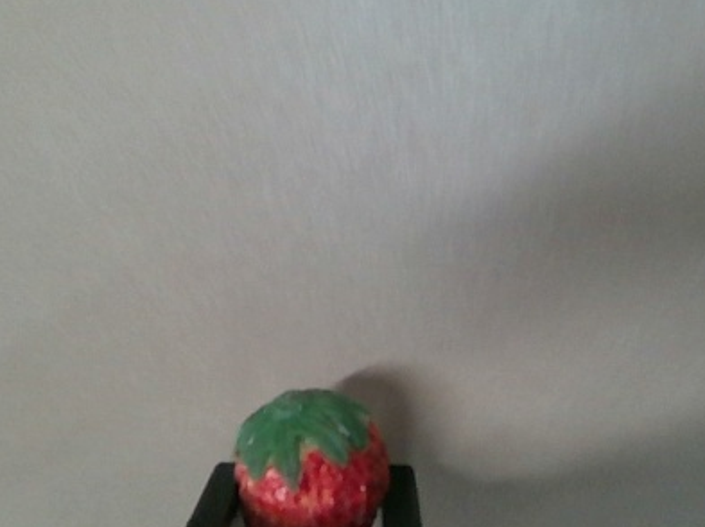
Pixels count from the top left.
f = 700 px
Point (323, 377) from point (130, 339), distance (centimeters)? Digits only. 5.7
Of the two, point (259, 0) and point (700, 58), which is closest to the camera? point (700, 58)
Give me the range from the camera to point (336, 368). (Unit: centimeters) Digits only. 16.5
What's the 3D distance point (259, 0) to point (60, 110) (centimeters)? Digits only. 6.5
